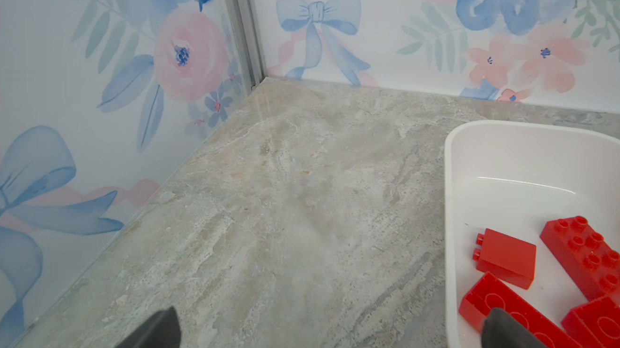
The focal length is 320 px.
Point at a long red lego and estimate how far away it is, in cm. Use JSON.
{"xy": [596, 268], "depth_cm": 23.9}
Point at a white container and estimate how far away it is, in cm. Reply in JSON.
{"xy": [526, 176], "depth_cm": 32.0}
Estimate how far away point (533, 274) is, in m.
0.24
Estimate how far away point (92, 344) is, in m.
0.24
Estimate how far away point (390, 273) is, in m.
0.27
